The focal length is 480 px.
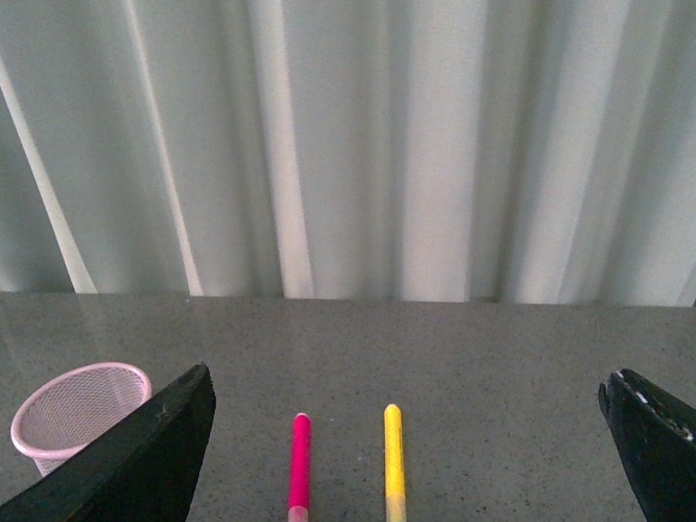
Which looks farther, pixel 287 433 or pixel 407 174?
pixel 407 174

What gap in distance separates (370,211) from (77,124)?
36.7cm

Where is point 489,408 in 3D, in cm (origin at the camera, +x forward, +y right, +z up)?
(46.8, 14.1, -14.8)

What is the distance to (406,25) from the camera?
0.51m

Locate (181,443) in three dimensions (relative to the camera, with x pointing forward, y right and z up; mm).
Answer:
(85, -30, -33)

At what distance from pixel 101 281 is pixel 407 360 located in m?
0.44

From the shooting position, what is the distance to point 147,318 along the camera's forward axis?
0.62 meters

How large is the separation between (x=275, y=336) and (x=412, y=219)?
226mm

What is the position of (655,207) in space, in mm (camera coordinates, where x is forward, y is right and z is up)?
(593, 391, 69)

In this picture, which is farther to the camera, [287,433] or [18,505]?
[287,433]

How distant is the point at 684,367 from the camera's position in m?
0.52

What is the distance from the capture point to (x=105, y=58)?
565mm

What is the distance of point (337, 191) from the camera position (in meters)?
0.59

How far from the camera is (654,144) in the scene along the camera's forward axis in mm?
568

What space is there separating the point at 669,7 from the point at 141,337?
0.69 m

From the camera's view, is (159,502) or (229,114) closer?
(159,502)

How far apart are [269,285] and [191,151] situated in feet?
0.73

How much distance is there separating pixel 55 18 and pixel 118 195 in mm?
208

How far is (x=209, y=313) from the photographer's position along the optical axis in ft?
2.07

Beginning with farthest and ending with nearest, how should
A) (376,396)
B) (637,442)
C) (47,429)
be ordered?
(376,396)
(47,429)
(637,442)

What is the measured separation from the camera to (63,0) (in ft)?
1.71

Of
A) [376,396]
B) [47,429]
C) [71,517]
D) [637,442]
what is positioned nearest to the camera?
[71,517]

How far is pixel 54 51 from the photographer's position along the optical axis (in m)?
0.54
